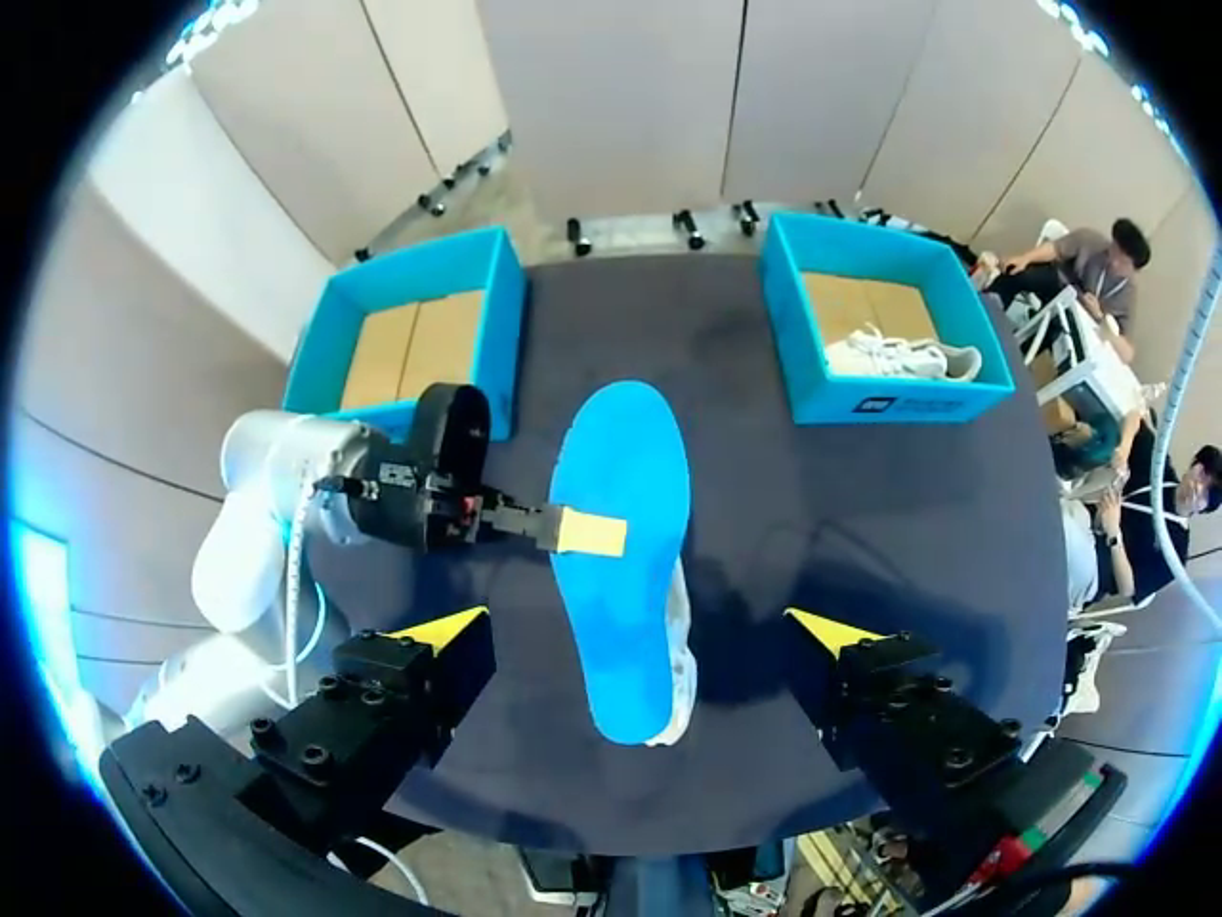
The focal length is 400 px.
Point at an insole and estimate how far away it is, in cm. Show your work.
Position in the image: (621, 467)
Edges: (552, 562), (674, 562)
Size in the image = 674 - 552 = 122 px
Real size ≈ 7.5 cm
Distance = focal length · real size / size in the image = 400 · 7.5 / 122 = 24.6 cm
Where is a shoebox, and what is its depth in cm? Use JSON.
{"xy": [804, 243], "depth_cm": 54.6}
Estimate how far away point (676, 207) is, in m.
1.53
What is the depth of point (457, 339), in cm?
60.5
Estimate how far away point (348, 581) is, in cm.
51.1
